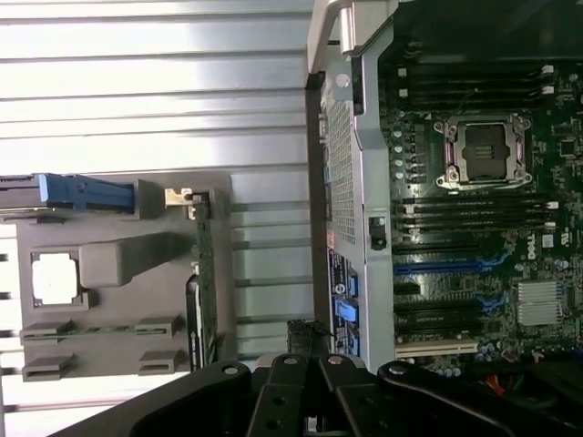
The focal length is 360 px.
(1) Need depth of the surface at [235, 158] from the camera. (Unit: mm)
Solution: roughly 374 mm
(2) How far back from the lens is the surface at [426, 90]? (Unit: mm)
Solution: roughly 357 mm
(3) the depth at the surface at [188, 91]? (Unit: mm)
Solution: roughly 371 mm
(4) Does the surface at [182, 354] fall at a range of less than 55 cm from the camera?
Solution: yes
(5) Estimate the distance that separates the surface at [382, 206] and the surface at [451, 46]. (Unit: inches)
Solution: roughly 8.4 in
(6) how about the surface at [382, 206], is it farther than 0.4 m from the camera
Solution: no
